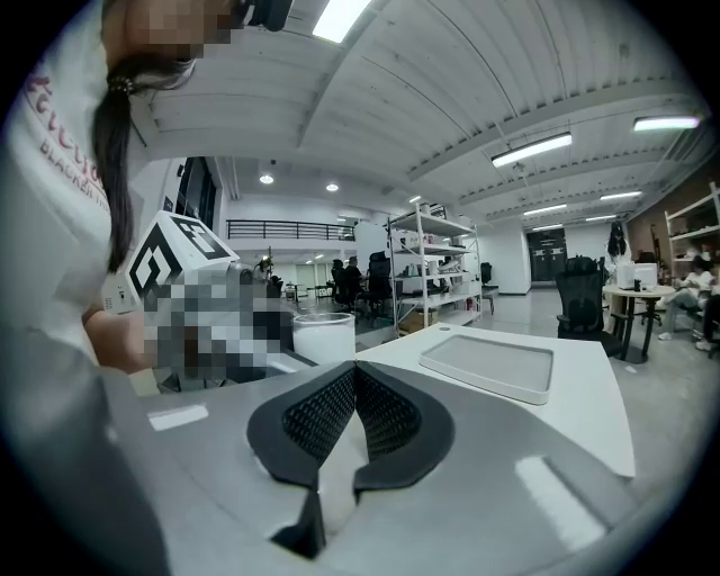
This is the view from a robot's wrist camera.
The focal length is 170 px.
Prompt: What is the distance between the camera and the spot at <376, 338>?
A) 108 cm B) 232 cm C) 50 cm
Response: B

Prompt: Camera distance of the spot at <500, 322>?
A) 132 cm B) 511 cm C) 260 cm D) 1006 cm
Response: C

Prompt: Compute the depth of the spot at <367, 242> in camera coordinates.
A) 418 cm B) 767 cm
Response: B

